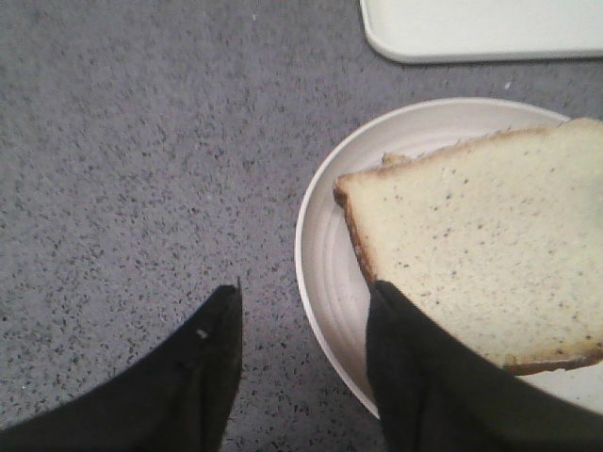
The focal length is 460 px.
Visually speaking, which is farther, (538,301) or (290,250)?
(290,250)

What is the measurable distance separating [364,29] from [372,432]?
0.274 metres

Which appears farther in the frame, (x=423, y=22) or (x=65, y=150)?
(x=423, y=22)

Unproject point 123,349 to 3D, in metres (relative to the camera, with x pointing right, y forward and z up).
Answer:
(-0.086, 0.226, -0.070)

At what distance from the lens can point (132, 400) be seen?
68 mm

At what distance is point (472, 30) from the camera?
343mm

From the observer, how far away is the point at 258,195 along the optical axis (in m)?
0.272

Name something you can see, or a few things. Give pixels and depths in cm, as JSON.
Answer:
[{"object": "grey counter", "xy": [123, 169], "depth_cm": 28.2}]

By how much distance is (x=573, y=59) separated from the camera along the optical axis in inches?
12.87

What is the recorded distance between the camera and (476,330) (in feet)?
0.609

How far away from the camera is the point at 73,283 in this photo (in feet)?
0.800

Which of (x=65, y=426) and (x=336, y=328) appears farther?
(x=336, y=328)

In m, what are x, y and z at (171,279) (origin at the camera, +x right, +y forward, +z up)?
(-0.069, 0.244, -0.039)

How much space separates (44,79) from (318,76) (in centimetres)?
19.1

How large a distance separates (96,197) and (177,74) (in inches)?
4.21

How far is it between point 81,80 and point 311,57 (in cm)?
16.1

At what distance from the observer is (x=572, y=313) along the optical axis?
0.611 feet

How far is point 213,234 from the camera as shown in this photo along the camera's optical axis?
0.847 ft
